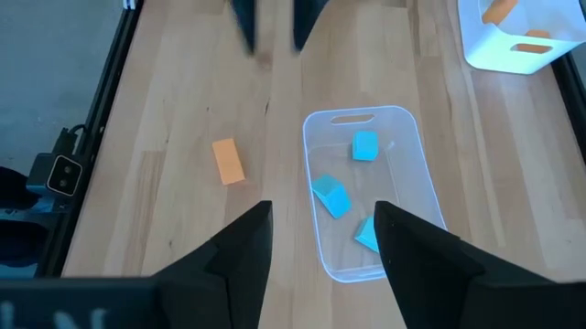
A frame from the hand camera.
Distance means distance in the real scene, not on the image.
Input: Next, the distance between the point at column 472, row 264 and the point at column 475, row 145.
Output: 46 cm.
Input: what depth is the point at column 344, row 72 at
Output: 49 cm.
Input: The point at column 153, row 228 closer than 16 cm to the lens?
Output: No.
